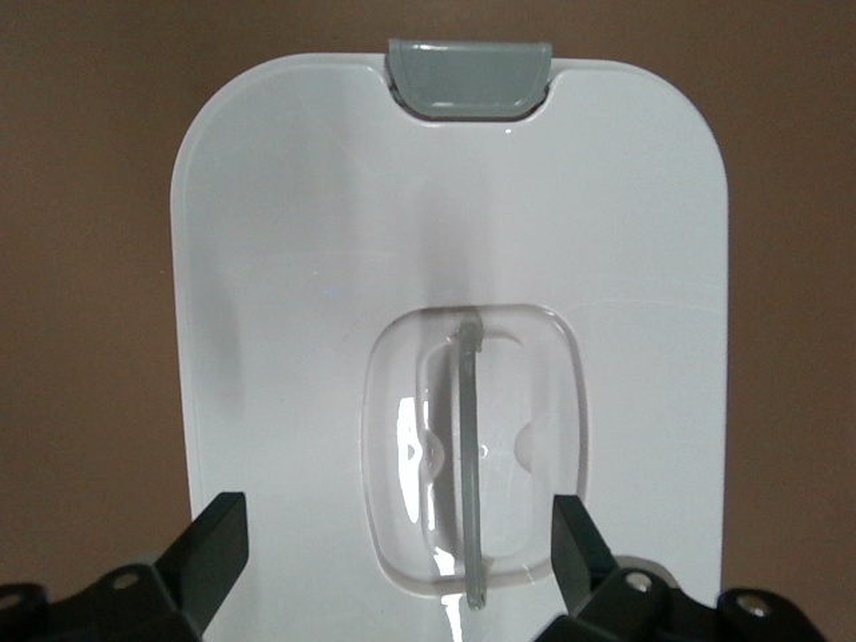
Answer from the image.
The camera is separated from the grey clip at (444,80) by 20.1 centimeters.
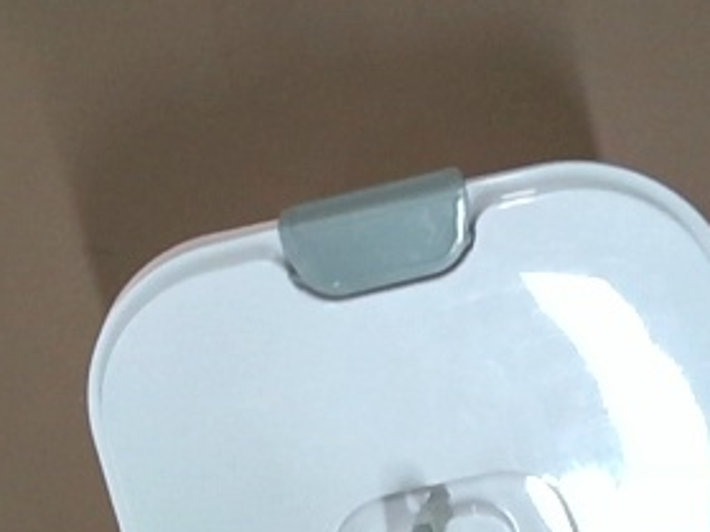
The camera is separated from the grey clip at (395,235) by 33.4 centimeters.
